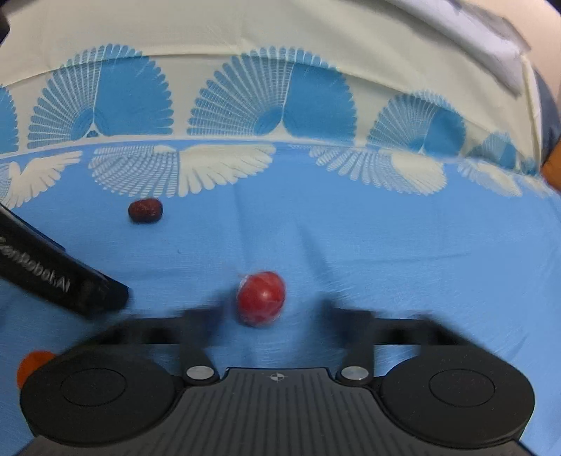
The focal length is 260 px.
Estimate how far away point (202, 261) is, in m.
0.18
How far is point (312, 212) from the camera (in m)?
0.24
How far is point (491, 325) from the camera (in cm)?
14.5
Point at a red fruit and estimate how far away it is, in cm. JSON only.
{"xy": [262, 293], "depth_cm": 14.2}
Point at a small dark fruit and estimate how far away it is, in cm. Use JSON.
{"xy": [143, 211], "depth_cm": 20.3}
